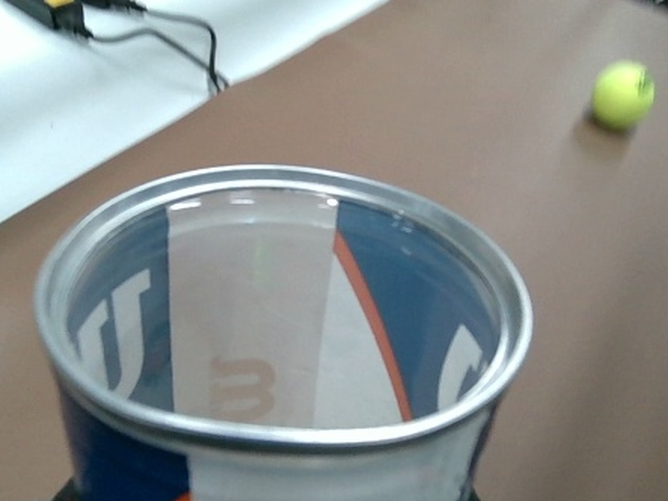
### Camera-to-point at <20, 281> range? Answer in meters. Return JSON.
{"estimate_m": 0.431}

### The point at <33, 74> vs the point at <281, 313>, which is nearer the lens? Return JSON.
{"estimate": "point at <281, 313>"}

### Find the real distance, not the image one, between the point at <599, 38> and the point at <635, 5>. Answer in meters. Return JSON.
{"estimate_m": 0.180}

### distance from camera to the point at <257, 218>? Answer in meters. Return JSON.
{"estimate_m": 0.148}

### whats closer to the camera the point at <272, 204> or the point at <635, 5>
Return JSON.
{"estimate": "point at <272, 204>"}

